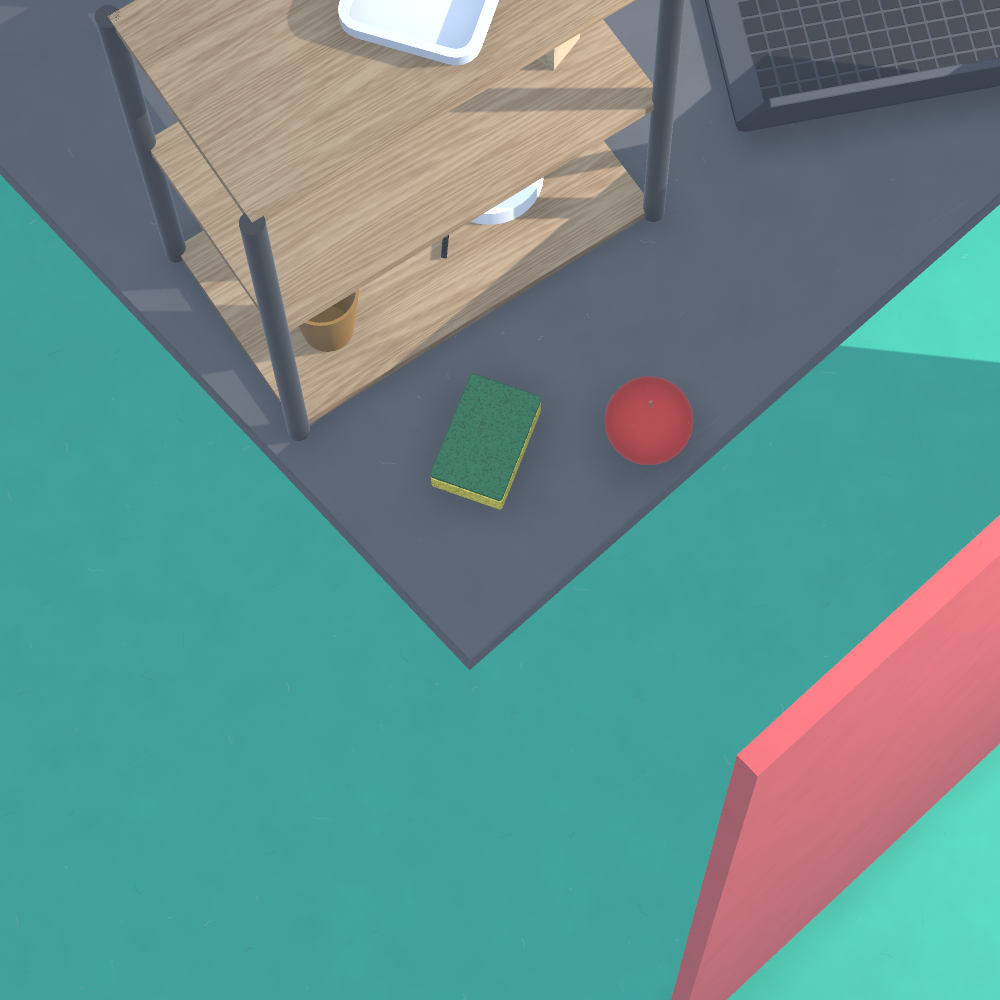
Distance from the sponge at column 486, row 441 to the spot at pixel column 976, row 513, in cm? A rough figure will do. Don't use digits.
Answer:
Ninety centimetres.
Distance from the spot at pixel column 353, row 193 to the spot at pixel column 378, row 25, in cm? A rough figure will do. Don't use digits.
Answer:
Twenty-two centimetres.
Distance from the spot at pixel column 881, row 828 to the spot at pixel column 295, row 637, in cm? A rough figure will do. Don't use digits.
Answer:
Seventy-two centimetres.
Distance from the spot at pixel column 921, row 401 to the spot at pixel column 910, row 943, in cm? A rough figure will do. Don't use digits.
Answer:
Sixty-three centimetres.
What depth would a depth sensor at the camera report for the sponge at column 486, row 441, in cm? A rough figure will do. Don't use digits.
Answer:
Two hundred fifty centimetres.
